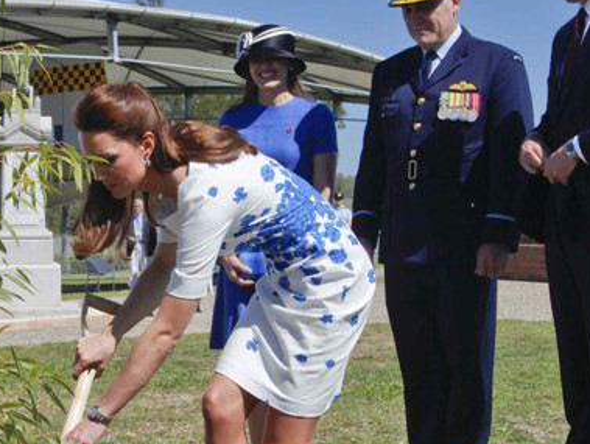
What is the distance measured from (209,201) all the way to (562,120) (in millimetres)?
1719

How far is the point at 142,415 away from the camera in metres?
7.25

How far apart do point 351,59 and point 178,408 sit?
21.4 m

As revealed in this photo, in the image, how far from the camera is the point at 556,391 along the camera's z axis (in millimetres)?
7741

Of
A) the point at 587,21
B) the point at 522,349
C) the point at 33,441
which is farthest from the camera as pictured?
the point at 522,349

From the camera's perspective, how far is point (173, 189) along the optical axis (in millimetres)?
3247

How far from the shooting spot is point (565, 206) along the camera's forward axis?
13.9 ft

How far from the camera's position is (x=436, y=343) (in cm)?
470

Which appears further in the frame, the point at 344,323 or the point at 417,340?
the point at 417,340

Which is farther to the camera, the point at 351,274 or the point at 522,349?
the point at 522,349

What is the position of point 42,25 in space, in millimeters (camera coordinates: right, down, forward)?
(-5147, -4017, 23285)

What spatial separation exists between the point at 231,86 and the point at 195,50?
466 cm

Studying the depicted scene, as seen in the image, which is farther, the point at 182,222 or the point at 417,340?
the point at 417,340

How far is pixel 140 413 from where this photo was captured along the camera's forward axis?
7318 mm

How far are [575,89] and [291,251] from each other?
4.88ft

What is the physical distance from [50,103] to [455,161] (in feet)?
72.5

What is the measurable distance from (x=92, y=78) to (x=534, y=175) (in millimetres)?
18937

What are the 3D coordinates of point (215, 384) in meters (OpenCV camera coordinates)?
(-0.23, 0.47, 3.32)

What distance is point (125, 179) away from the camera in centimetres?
318

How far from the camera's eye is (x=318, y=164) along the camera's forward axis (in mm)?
4994

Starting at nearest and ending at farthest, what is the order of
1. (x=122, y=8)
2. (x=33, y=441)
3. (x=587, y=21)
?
(x=33, y=441), (x=587, y=21), (x=122, y=8)

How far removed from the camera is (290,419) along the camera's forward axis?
3.33 meters

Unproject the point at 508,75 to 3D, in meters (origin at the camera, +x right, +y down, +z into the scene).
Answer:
(0.83, -0.57, 4.62)
